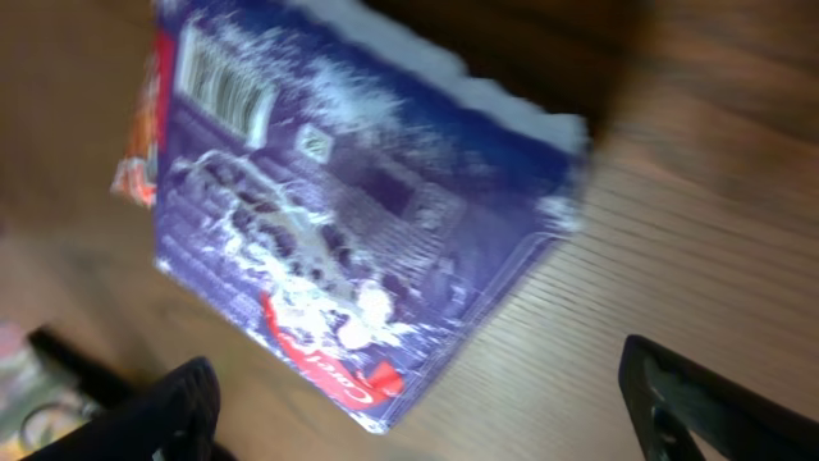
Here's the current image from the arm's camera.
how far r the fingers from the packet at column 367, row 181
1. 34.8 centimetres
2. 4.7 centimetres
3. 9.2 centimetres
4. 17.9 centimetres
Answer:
2. 4.7 centimetres
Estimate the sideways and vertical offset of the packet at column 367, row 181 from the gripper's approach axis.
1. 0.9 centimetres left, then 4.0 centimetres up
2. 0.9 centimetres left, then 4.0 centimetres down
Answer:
1. 0.9 centimetres left, then 4.0 centimetres up
